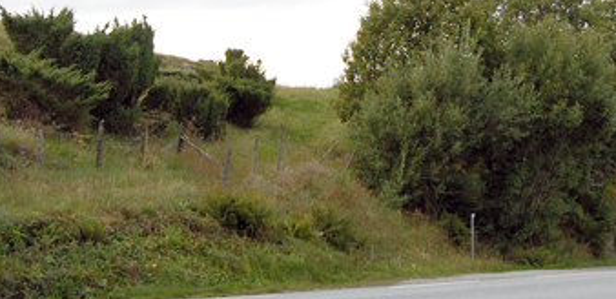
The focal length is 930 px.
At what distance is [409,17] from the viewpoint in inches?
1451

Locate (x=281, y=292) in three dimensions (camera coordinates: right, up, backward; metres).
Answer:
(-0.47, -2.57, -16.80)

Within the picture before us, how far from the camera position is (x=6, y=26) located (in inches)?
1236

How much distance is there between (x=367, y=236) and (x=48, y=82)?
10624 mm

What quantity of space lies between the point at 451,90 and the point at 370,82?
7.91 metres

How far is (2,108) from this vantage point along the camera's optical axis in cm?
2609

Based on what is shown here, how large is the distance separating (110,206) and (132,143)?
10.2m

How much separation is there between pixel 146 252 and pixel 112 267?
1.29 meters

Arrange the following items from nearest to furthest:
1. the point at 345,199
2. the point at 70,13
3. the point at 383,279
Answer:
1. the point at 383,279
2. the point at 345,199
3. the point at 70,13

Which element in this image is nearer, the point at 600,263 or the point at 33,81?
the point at 33,81

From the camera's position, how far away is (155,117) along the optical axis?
31574 millimetres

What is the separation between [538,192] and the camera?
32.2 meters

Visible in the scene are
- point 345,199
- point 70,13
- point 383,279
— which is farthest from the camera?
point 70,13

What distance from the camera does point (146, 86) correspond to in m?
32.0

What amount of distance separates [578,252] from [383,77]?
12.2m

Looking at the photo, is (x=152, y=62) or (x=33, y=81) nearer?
(x=33, y=81)

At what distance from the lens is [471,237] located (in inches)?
1144

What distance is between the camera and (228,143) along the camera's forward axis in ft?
109

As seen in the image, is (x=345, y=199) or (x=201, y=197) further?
(x=345, y=199)

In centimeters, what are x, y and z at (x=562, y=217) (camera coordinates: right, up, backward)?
(1030, -276, -3732)

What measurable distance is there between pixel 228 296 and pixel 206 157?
1322cm

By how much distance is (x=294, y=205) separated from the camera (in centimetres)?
2322

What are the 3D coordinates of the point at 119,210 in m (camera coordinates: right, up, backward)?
(-3.76, -1.22, -18.74)
